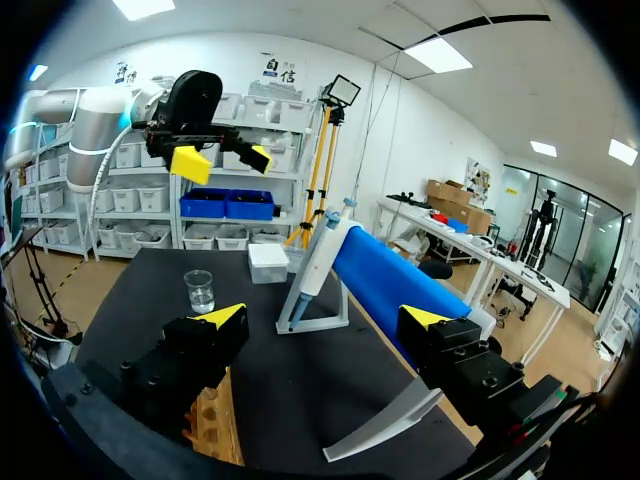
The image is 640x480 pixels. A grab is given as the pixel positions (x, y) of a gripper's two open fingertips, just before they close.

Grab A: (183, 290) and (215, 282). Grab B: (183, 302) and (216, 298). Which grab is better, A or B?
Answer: A

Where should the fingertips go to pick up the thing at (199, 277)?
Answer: [[182, 290], [217, 285]]

